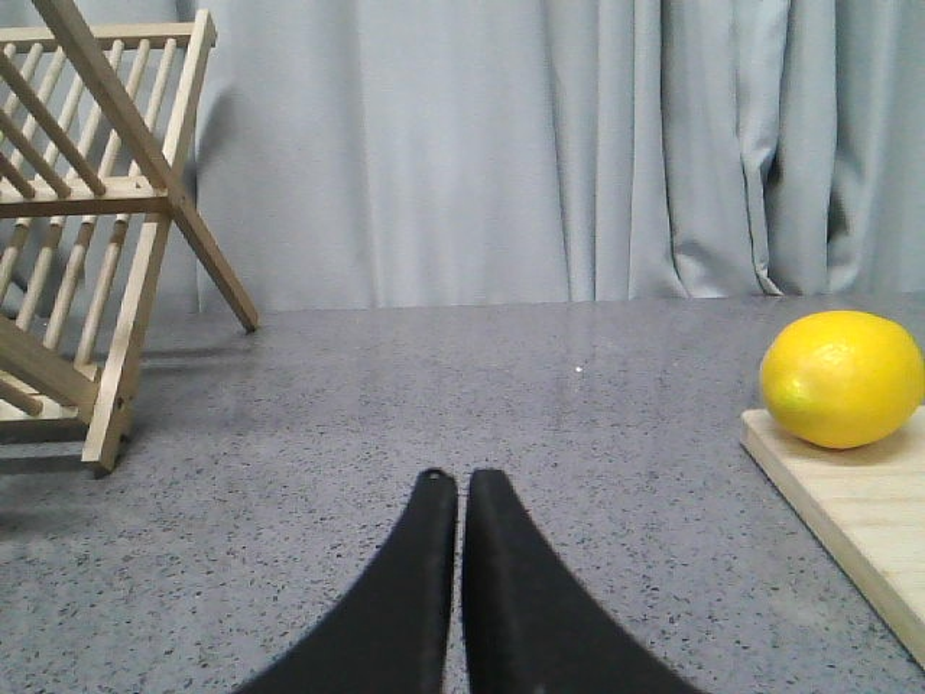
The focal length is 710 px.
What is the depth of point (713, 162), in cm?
66.3
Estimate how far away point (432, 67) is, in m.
0.664
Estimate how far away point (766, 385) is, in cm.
34.5
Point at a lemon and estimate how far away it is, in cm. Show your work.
Position in the image: (843, 372)
Edge pixels: (842, 311), (842, 448)
Apparent span = 448 - 311 = 137 px
Physical span ≈ 6.5 cm
Distance from the camera = focal length * physical span / apparent span = 710 * 6.5 / 137 = 33.7 cm
